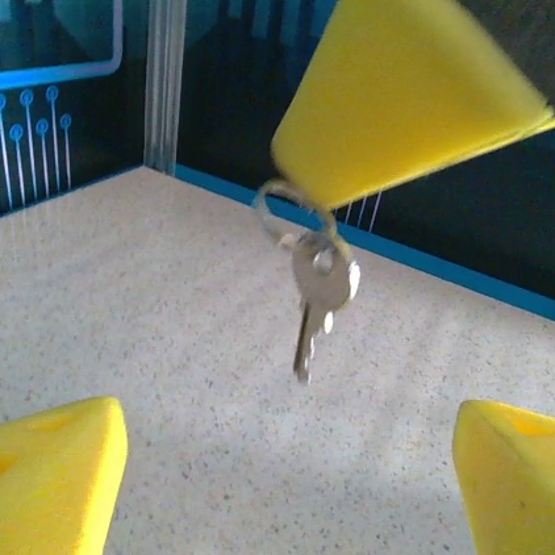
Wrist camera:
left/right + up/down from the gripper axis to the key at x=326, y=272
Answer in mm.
6 millimetres right / 28 millimetres up

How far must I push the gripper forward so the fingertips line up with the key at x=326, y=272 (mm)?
9 millimetres

